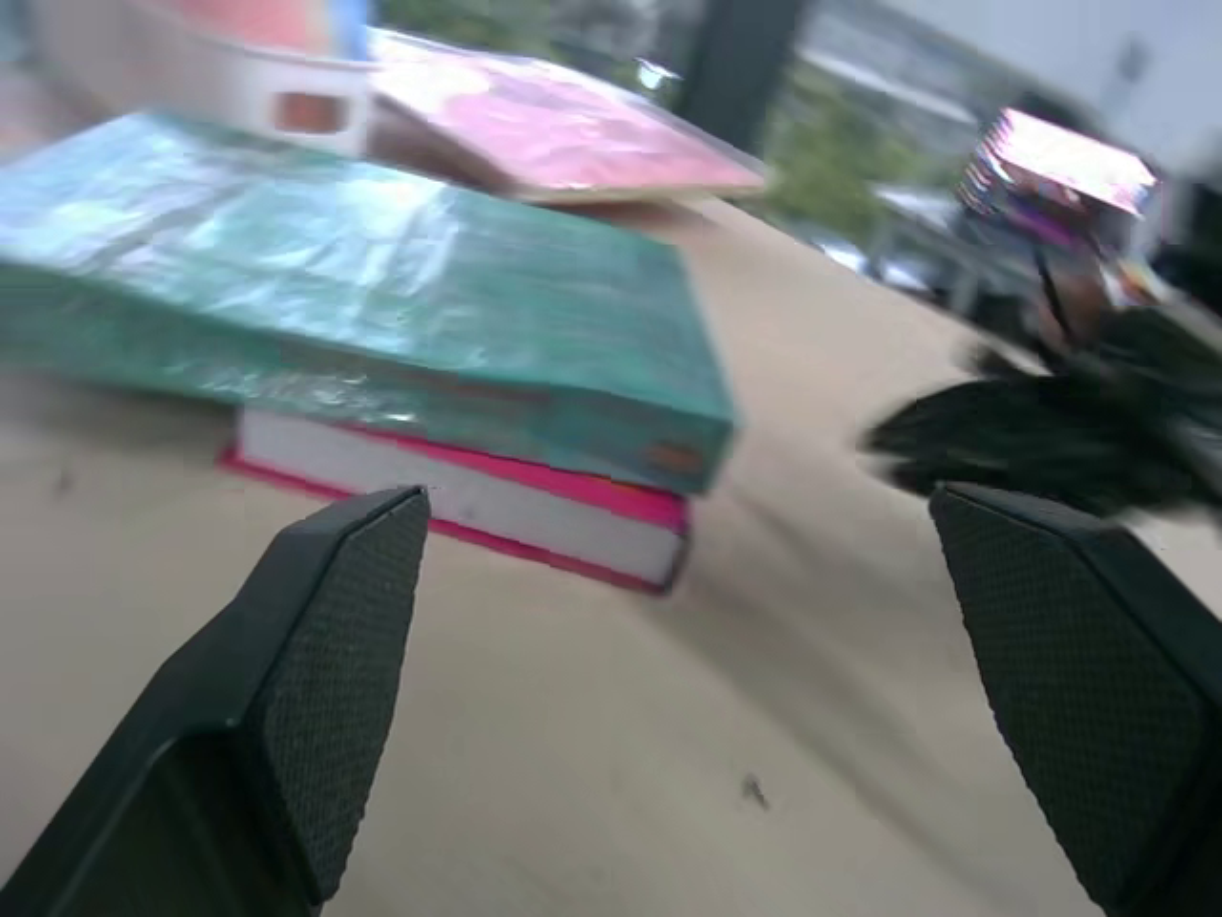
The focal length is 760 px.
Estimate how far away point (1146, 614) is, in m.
0.065
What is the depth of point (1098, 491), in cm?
20.8
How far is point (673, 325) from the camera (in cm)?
28.4
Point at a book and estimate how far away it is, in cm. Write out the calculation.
Pixel: (617, 533)
Edges: (234, 448), (685, 548)
Apparent size = √((685 − 234)² + (548 − 448)²) = 462 px
Real size ≈ 14.5 cm
Distance from the camera = focal length × real size ÷ apparent size = 760 × 14.5 ÷ 462 = 23.9 cm
